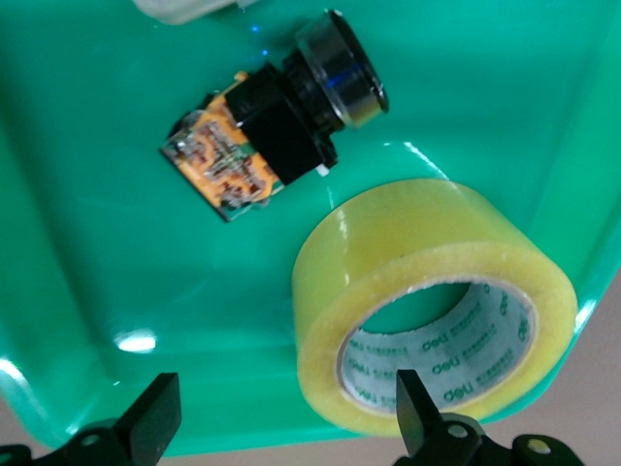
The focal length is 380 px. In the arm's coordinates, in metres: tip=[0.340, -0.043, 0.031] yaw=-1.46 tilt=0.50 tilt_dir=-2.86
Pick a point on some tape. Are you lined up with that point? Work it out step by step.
Tape: at (412, 237)
Going straight down, the gripper lands at: (286, 323)
Offset right in the picture ≈ 0.045 m
Offset up in the picture ≈ 0.072 m
Picture right, in the arm's axes = (cos(yaw), sin(yaw)) = (cos(-1.46), sin(-1.46)) = (0.111, -0.994)
Picture up, in the arm's axes = (-sin(yaw), cos(yaw)) = (0.994, 0.111)
Move = offset right · picture right + offset up · picture up = 0.045 · (0.111, -0.994) + 0.072 · (0.994, 0.111) = (0.077, -0.037) m
Target = tip + move = (0.340, -0.043) + (0.077, -0.037) = (0.417, -0.080) m
Distance to move = √(0.077² + (-0.037)²) = 0.085 m
Lined up (within 0.02 m)? 0.085 ≥ 0.02, so no
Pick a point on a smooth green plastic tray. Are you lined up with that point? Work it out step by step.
Smooth green plastic tray: at (119, 261)
Going straight down, the gripper lands at: (286, 323)
Offset right in the picture ≈ -0.069 m
Offset up in the picture ≈ 0.047 m
Picture right, in the arm's axes = (cos(yaw), sin(yaw)) = (cos(-1.46), sin(-1.46)) = (0.111, -0.994)
Picture up, in the arm's axes = (-sin(yaw), cos(yaw)) = (0.994, 0.111)
Move = offset right · picture right + offset up · picture up = -0.069 · (0.111, -0.994) + 0.047 · (0.994, 0.111) = (0.039, 0.074) m
Target = tip + move = (0.340, -0.043) + (0.039, 0.074) = (0.379, 0.031) m
Distance to move = √(0.039² + 0.074²) = 0.084 m
Lined up (within 0.02 m)? 0.084 ≥ 0.02, so no
